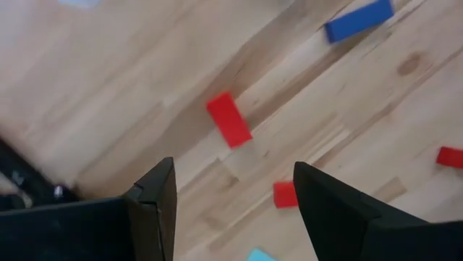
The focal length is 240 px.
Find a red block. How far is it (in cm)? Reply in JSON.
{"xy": [222, 109], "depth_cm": 26.5}
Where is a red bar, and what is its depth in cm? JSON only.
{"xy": [451, 155], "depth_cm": 31.6}
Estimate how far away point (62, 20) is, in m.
0.257
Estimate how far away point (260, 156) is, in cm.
30.8
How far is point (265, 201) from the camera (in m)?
0.322
